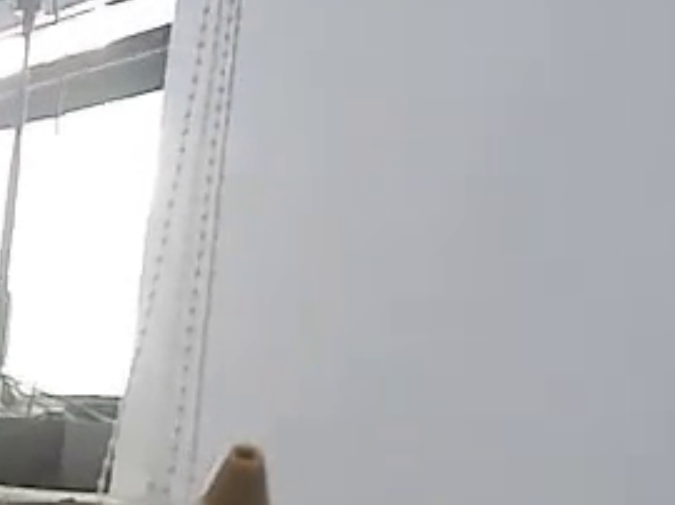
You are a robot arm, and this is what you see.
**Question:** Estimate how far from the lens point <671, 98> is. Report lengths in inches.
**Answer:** In this image, the depth of point <671, 98> is roughly 21.3 in.

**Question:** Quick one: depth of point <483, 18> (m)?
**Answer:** In this image, the depth of point <483, 18> is roughly 0.624 m.

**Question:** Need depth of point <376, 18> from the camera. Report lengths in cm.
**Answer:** The distance from the camera to point <376, 18> is 67.3 cm.

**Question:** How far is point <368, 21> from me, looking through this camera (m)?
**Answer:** The distance between the lens and point <368, 21> is 0.675 m.

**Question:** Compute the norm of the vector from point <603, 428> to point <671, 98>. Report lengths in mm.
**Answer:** The straight-line distance between point <603, 428> and point <671, 98> is 158 mm.

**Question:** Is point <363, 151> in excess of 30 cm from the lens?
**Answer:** yes

